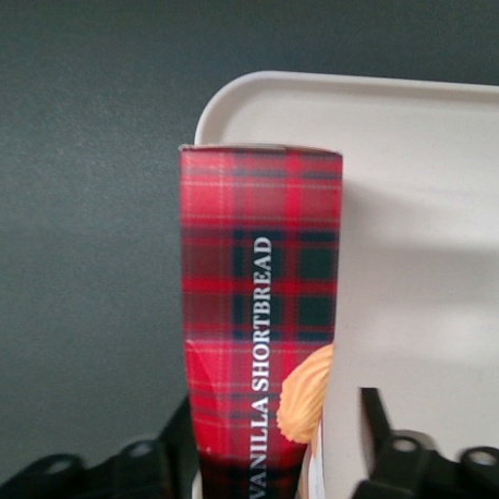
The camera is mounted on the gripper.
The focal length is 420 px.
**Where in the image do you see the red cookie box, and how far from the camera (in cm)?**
(260, 327), 10.5 centimeters

